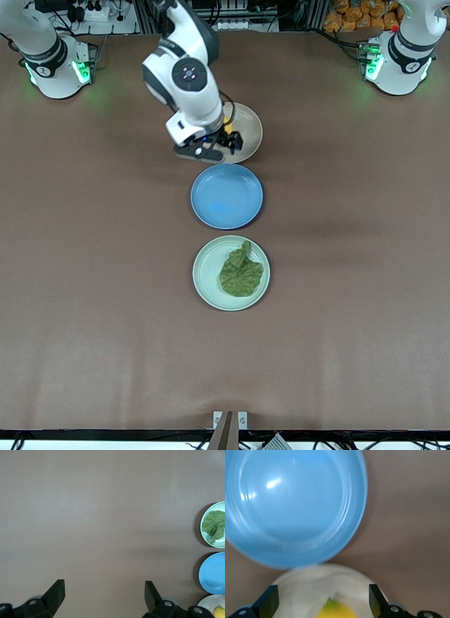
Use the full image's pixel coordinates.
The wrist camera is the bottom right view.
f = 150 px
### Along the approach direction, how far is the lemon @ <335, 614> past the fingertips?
About 4.0 centimeters along the axis.

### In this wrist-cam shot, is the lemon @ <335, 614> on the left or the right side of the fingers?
Looks like right.

